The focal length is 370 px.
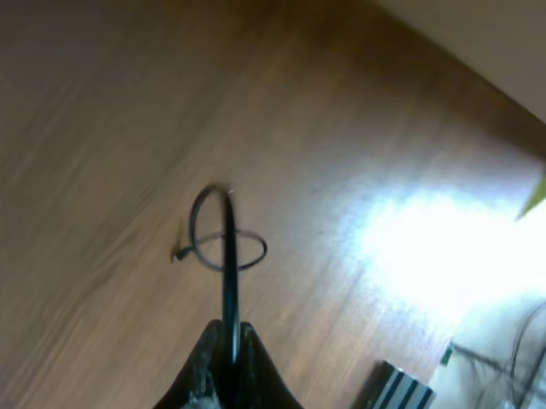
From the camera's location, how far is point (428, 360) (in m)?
0.457

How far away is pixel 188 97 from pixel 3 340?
12.74 inches

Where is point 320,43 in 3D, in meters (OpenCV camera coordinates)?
(0.054, -0.189, 0.439)

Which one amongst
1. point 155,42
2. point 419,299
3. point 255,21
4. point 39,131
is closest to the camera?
point 39,131

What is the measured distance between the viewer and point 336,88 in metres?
0.442

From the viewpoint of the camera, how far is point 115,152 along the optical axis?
1.259 feet

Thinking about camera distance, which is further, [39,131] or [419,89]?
[419,89]

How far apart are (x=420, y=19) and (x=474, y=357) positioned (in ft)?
3.158

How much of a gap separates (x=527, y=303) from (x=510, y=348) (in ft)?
0.439

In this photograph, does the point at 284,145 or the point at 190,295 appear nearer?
the point at 190,295

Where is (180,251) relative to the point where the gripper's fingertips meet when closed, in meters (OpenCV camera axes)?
(-0.091, 0.017, 0.301)

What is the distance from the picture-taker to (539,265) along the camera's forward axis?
112.9cm

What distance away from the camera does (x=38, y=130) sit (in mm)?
367

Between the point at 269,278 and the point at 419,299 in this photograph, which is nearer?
the point at 269,278

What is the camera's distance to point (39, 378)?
35.9 centimetres

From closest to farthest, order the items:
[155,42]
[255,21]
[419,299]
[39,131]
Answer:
[39,131] → [155,42] → [255,21] → [419,299]

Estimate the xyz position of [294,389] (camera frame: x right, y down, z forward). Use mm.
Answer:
(23, 208, 420)

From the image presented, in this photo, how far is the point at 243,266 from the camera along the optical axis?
411mm

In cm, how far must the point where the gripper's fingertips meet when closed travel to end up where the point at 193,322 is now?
32.6

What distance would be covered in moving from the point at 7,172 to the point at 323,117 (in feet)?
1.156

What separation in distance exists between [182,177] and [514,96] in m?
0.419

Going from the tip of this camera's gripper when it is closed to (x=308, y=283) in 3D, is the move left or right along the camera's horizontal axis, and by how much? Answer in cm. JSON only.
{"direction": "right", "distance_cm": 5.0}

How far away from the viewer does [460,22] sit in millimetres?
434

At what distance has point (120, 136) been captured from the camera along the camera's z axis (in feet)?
1.264

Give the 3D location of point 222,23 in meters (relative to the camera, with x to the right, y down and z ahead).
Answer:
(-0.058, -0.207, 0.414)

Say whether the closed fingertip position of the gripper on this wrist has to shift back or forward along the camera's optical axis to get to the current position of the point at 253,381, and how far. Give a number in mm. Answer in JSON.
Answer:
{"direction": "back", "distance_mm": 31}

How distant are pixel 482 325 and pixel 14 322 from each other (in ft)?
3.716
